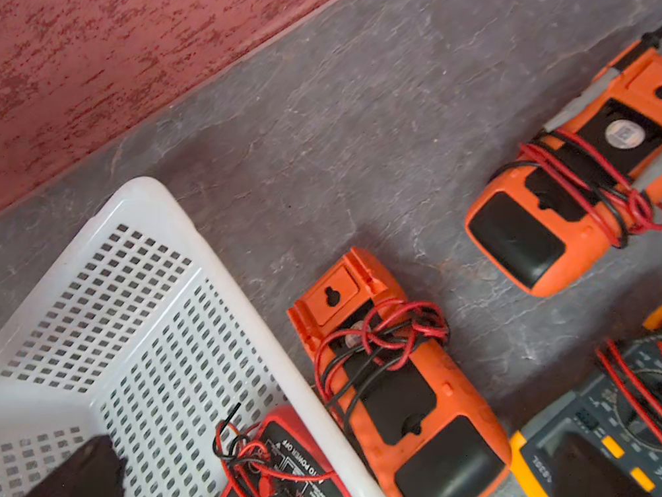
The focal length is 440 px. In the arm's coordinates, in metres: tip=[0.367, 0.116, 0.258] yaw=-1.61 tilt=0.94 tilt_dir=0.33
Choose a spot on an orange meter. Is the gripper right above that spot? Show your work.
Orange meter: at (396, 418)
Going straight down, the gripper lands at: (476, 428)
Gap right in the image ≈ -0.047 m
Gap up in the image ≈ 0.004 m
Image right, in the arm's axes = (cos(yaw), sin(yaw)) = (cos(-1.61), sin(-1.61)) = (-0.039, -0.999)
Image up, in the arm's axes = (-sin(yaw), cos(yaw)) = (0.999, -0.039)
Move = gap right × image right + gap up × image up = -0.047 × (-0.039, -0.999) + 0.004 × (0.999, -0.039) = (0.006, 0.047) m
Target = tip + move = (0.367, 0.116) + (0.006, 0.047) = (0.373, 0.163) m
Length of the move = √(0.006² + 0.047²) = 0.047 m
Lined up (within 0.02 m)? 0.047 ≥ 0.02, so no
